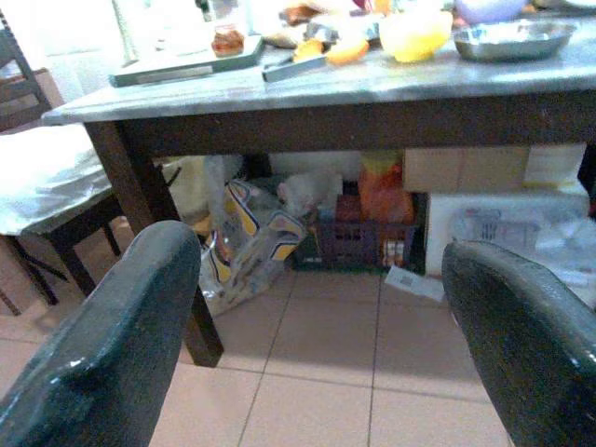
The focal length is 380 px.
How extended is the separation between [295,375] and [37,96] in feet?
4.228

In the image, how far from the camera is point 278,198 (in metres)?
1.147

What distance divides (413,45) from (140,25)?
928 mm

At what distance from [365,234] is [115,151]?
0.741m

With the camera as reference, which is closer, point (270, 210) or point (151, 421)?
point (151, 421)

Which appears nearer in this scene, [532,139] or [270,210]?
[532,139]

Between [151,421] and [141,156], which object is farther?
[141,156]

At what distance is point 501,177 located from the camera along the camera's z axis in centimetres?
98.1

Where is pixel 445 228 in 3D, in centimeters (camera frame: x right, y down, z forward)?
(39.7, 2.3, 105.3)

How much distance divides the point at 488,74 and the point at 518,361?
0.476 metres

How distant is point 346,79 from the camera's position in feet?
1.707

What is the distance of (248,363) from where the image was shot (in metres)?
0.993

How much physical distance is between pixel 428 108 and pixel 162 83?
1.548 ft

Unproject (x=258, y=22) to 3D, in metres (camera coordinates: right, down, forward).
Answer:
(-0.125, -0.555, 1.060)

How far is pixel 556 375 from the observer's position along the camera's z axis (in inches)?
2.38

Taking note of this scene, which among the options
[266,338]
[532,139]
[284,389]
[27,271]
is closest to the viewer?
[532,139]

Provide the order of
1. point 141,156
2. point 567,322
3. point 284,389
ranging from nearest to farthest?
point 567,322
point 141,156
point 284,389

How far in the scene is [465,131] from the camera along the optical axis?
1.674 feet

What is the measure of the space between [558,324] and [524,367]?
12 millimetres

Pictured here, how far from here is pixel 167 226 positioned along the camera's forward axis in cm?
9.1

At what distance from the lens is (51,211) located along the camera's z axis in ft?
3.132

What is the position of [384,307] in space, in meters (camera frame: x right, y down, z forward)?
(0.234, 0.252, 1.093)

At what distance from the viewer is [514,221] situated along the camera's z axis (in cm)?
93.0
